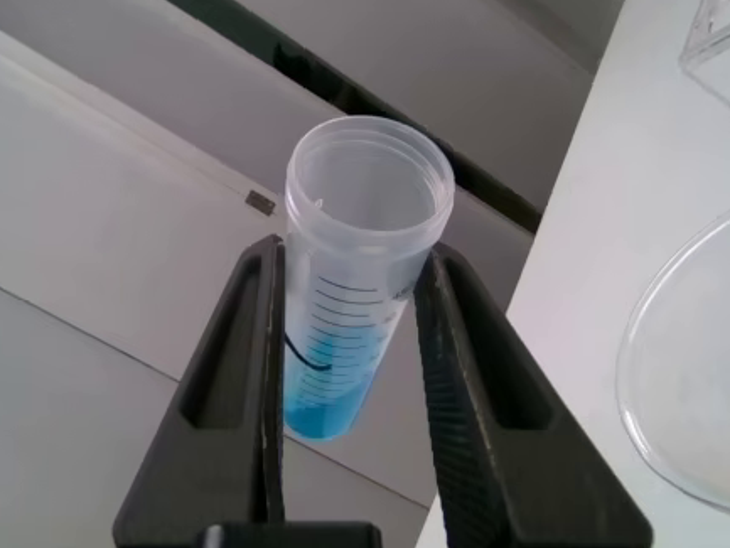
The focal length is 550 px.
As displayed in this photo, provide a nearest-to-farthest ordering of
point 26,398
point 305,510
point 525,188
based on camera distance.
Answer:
point 26,398 → point 305,510 → point 525,188

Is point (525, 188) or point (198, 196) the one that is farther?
point (525, 188)

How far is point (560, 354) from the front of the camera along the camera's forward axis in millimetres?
333

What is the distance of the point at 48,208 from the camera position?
0.815m

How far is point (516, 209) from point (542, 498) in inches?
64.10

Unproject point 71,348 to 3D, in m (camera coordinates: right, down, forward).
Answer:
(-0.533, 0.135, 0.929)

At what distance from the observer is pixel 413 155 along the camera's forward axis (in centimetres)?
11.2

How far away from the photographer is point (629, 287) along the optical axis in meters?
0.316

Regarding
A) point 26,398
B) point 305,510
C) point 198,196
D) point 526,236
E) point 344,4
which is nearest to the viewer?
point 198,196

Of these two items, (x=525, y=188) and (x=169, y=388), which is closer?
(x=169, y=388)

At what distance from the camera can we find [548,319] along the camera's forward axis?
0.360 meters

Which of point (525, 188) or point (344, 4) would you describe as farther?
point (525, 188)

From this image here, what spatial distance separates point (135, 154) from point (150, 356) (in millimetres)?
391

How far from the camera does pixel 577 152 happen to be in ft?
1.433

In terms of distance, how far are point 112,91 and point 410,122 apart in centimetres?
78.1

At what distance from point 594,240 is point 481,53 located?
4.338 ft

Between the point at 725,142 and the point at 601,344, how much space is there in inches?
4.94

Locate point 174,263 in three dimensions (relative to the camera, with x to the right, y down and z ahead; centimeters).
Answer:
(-31.2, -1.7, 86.1)

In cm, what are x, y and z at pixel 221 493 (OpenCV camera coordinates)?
(-1.8, 2.8, 6.7)

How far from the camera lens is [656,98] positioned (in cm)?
38.7

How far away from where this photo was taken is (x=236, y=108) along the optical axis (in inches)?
39.06

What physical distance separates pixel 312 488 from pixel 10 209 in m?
0.743

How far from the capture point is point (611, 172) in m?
0.387
